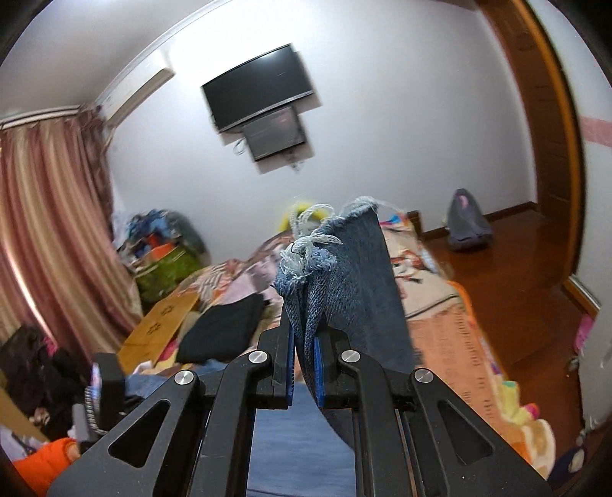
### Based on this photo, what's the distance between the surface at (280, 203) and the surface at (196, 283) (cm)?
Approximately 86.5 cm.

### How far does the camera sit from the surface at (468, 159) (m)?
Estimated at 1.348 m.

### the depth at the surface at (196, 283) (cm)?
I'd say 123.6 cm.

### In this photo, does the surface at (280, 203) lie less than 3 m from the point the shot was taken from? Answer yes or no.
yes

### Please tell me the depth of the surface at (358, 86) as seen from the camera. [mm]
About 1282 mm.

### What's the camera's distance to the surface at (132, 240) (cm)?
170.8 cm or so.

